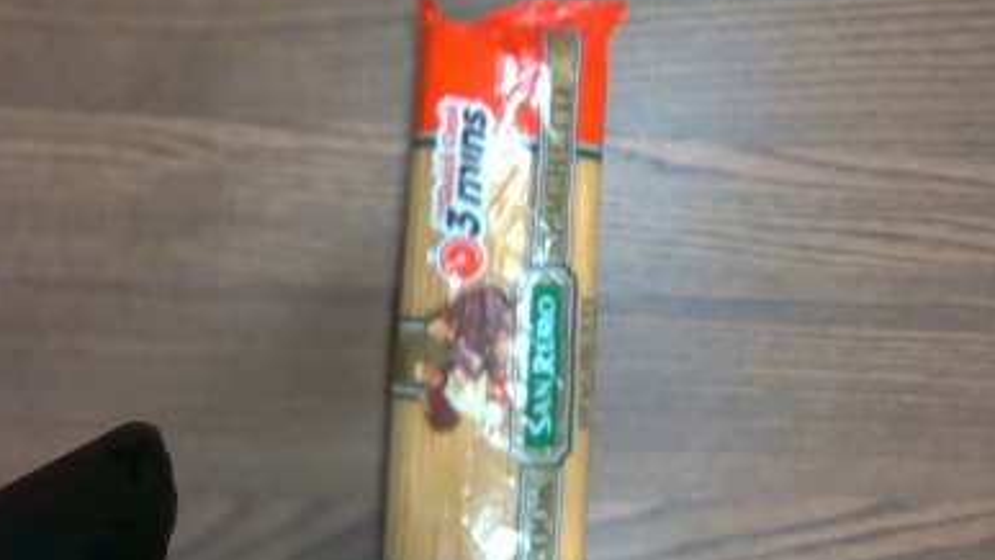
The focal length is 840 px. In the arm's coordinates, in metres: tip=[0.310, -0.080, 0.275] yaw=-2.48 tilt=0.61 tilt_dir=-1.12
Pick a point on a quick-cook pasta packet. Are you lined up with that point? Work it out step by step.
Quick-cook pasta packet: pixel (494, 342)
Spot straight below the gripper: (498, 340)
Offset right in the picture: about -0.001 m
Offset up in the picture: about -0.002 m
Picture right, in the arm's axes = (cos(yaw), sin(yaw)) = (cos(-2.48), sin(-2.48)) = (-0.789, -0.614)
Picture up, in the arm's axes = (-sin(yaw), cos(yaw)) = (0.614, -0.789)
Move = offset right * picture right + offset up * picture up = -0.001 * (-0.789, -0.614) + (-0.002) * (0.614, -0.789) = (0.000, 0.002) m
Goal = tip + move = (0.310, -0.080) + (0.000, 0.002) = (0.310, -0.078) m
Distance to move = sqrt(0.000^2 + 0.002^2) = 0.002 m
Lined up (within 0.02 m)? 0.002 < 0.02, so yes
